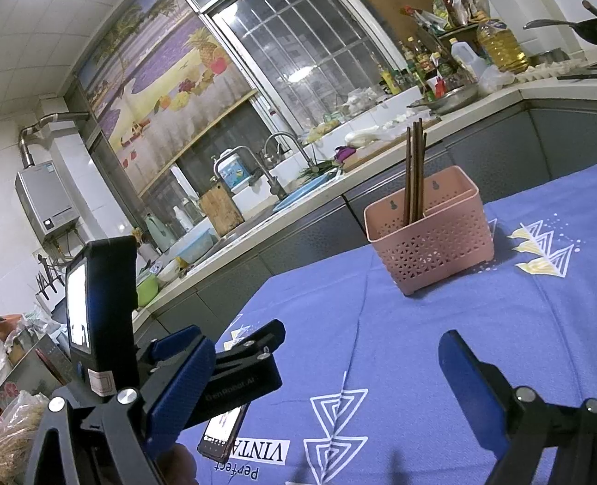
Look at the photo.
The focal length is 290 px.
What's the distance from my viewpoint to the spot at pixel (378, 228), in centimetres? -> 43.8 cm.
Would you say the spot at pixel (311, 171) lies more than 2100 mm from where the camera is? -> No.
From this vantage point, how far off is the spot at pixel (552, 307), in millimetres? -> 205 mm.
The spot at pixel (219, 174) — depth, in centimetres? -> 152.0 cm.
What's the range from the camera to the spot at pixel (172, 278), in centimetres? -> 144.7 cm.
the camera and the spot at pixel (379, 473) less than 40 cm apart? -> Yes.
